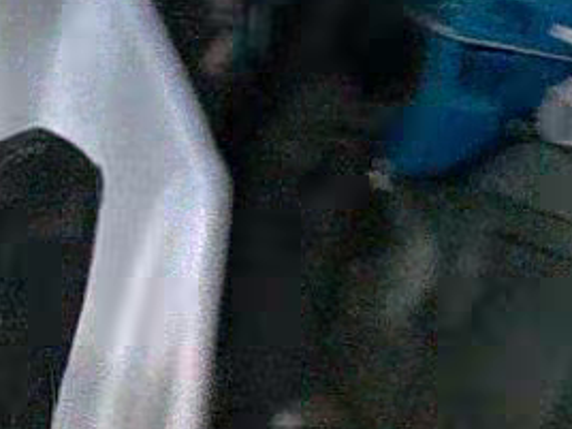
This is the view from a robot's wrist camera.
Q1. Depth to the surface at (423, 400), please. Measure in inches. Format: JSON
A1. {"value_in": 40.2}

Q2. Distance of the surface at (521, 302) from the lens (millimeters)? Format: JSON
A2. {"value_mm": 882}

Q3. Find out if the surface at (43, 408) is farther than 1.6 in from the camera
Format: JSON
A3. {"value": true}

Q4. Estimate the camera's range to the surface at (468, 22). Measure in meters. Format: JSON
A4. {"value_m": 0.898}

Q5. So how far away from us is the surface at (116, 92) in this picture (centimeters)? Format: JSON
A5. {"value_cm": 50.4}

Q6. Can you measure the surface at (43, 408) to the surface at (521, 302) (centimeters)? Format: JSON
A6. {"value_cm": 84.3}

